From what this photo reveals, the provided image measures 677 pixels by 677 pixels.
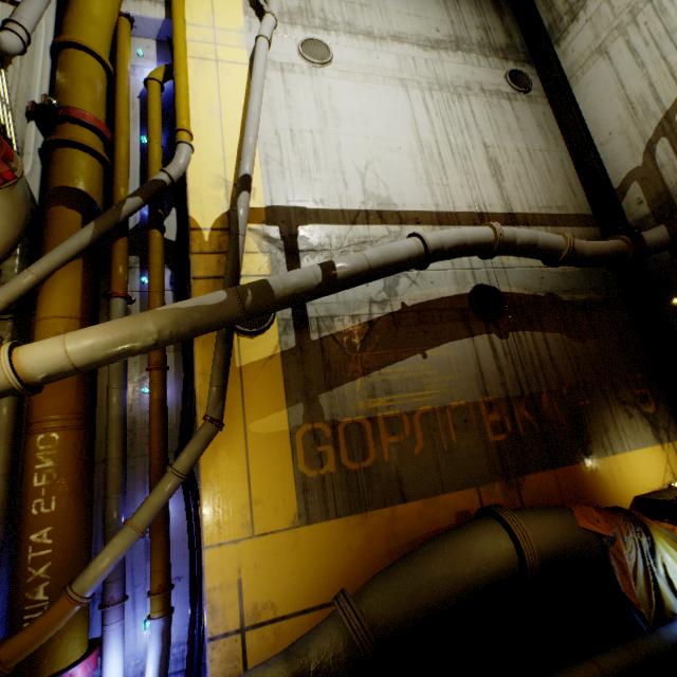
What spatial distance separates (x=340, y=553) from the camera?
4969 mm

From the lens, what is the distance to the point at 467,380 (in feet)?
20.6

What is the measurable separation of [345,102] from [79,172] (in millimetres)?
5504

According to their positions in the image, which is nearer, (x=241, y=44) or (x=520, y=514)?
(x=520, y=514)

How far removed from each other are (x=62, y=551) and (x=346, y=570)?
364 centimetres

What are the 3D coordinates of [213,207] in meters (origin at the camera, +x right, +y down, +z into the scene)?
(-2.26, -2.35, 6.10)

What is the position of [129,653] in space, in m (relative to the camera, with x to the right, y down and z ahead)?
(-2.75, 4.15, 4.46)

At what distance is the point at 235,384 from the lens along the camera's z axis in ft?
17.4

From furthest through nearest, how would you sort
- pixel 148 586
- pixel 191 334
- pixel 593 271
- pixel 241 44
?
pixel 593 271 → pixel 241 44 → pixel 148 586 → pixel 191 334

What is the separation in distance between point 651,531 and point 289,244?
720 centimetres

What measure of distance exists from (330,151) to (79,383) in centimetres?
617

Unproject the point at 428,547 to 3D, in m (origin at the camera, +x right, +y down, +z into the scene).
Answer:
(1.16, 2.68, 4.34)

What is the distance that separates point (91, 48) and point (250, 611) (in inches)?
380

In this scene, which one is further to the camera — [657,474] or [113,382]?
[657,474]

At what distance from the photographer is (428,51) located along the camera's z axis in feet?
28.9

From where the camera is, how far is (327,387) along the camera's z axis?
222 inches

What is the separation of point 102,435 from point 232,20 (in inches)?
352

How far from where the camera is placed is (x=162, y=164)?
6.27 m

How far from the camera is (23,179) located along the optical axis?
4254 mm

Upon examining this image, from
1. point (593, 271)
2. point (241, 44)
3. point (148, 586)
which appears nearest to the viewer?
point (148, 586)

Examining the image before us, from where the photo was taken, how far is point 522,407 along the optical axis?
639 cm

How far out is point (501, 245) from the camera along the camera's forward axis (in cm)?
584

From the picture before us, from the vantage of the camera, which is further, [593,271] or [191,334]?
[593,271]
